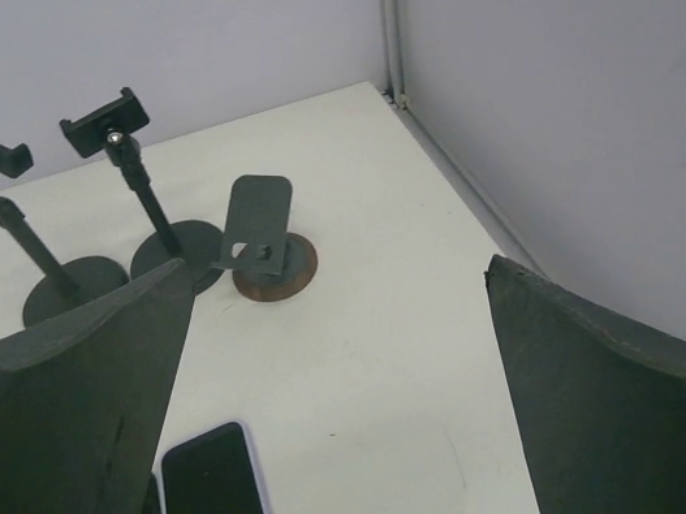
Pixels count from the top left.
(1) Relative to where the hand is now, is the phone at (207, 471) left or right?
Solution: Left
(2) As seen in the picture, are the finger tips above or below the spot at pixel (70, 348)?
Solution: Above
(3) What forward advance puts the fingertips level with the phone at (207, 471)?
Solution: ~10 millimetres
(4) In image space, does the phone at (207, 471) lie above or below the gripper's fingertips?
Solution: Below
